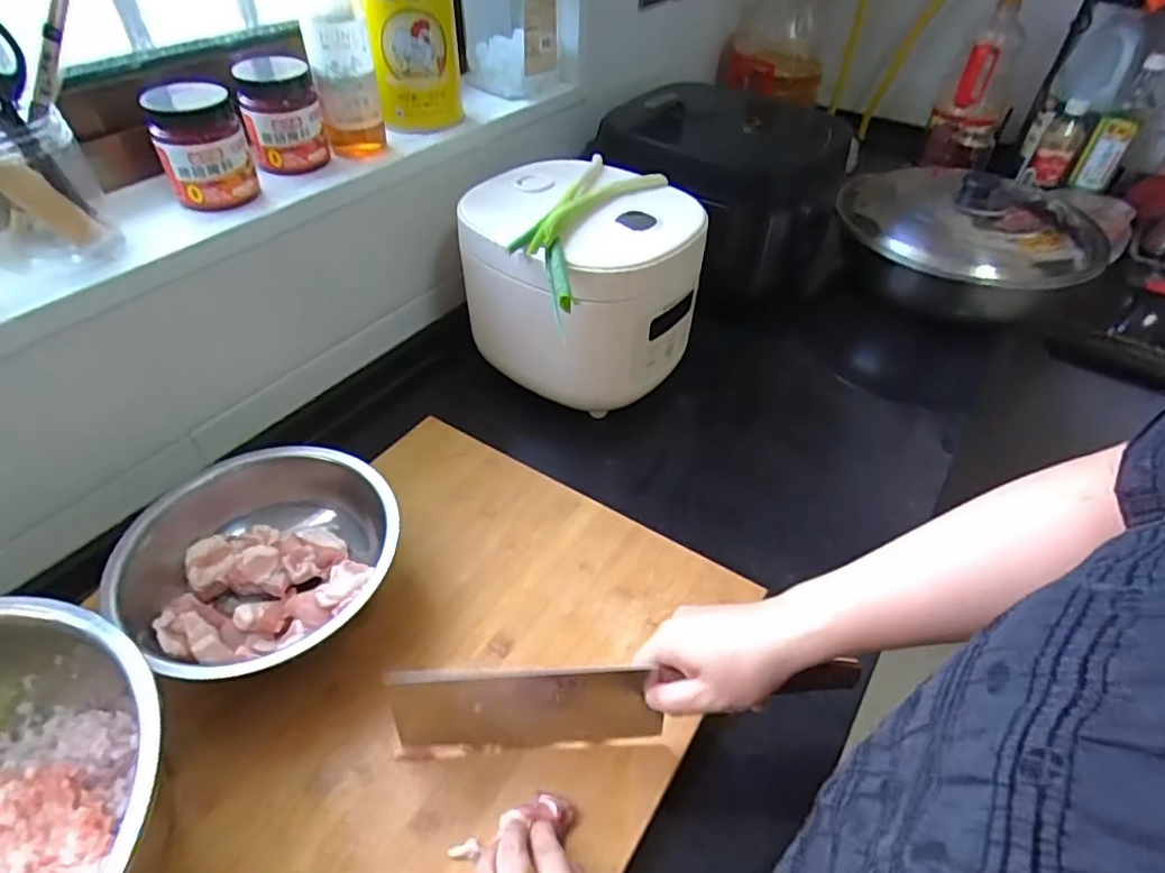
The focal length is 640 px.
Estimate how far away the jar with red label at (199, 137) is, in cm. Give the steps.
Endpoints: (180, 81), (222, 210)
Actual span ~ 11.6 cm
Span in pixels = sqrt((222 - 180)**2 + (210 - 81)**2) = 136 px
Depth = focal length * actual span / span in pixels = 640 * 11.6 / 136 = 54.6 cm
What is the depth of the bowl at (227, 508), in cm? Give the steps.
Endpoints: (106, 561), (393, 561)
Actual span ~ 23.2 cm
Span in pixels = 393 - 106 = 287 px
Depth = focal length * actual span / span in pixels = 640 * 23.2 / 287 = 51.7 cm
